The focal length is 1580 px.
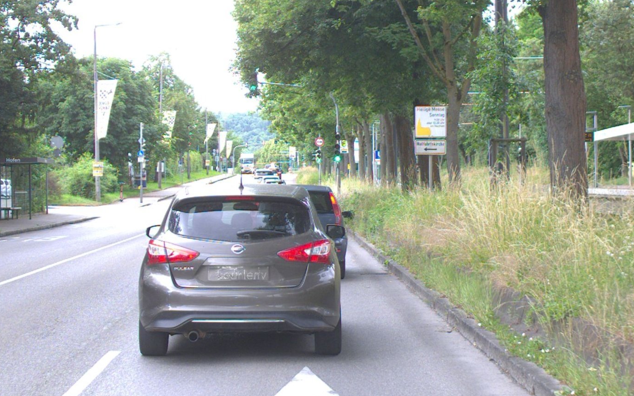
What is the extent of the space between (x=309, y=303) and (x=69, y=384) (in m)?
2.10

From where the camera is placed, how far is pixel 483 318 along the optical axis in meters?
15.9

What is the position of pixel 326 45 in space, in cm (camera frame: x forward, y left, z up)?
(4813, -29, 460)

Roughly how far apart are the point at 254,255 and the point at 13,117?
159 ft

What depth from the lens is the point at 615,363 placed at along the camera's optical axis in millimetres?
9451

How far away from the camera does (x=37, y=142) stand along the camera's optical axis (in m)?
66.5

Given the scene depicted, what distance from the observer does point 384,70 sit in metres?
49.8

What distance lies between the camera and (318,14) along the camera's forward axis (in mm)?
41699

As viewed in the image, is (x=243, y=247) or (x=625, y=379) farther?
(x=243, y=247)

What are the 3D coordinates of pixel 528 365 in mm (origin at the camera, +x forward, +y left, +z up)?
(12068, -1606, -1272)

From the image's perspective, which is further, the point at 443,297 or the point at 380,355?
the point at 443,297

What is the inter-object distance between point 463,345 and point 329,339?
2272mm

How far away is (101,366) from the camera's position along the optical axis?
13137 millimetres

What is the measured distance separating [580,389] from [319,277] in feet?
10.3

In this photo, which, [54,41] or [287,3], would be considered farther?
[54,41]

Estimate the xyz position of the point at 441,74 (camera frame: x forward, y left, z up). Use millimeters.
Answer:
(45305, -3547, 3506)

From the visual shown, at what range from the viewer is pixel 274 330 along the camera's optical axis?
12841mm

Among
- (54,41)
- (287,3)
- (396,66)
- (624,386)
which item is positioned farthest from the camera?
(54,41)

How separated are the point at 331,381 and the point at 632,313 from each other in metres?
2.54

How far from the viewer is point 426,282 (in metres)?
22.1

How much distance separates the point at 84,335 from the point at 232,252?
333cm

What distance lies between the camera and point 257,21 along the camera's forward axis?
47.6 meters

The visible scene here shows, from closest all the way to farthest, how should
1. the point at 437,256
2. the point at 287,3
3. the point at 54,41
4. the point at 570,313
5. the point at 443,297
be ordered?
the point at 570,313
the point at 443,297
the point at 437,256
the point at 287,3
the point at 54,41
